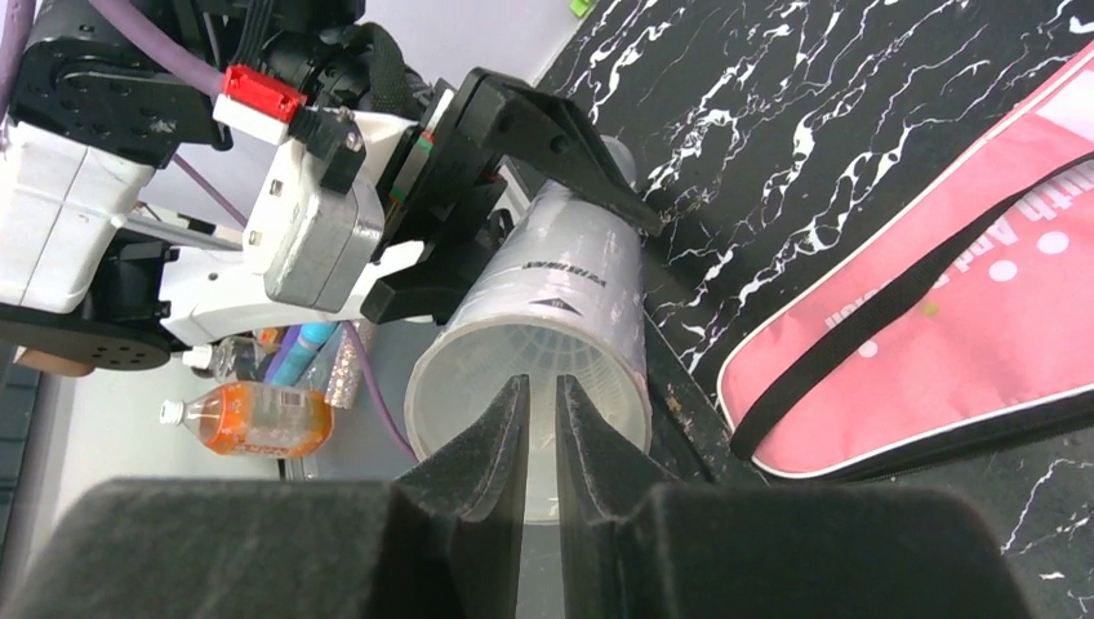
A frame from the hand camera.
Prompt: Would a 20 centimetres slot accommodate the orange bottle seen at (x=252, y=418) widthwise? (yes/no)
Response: yes

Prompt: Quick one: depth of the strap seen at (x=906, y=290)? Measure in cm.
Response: 32.1 centimetres

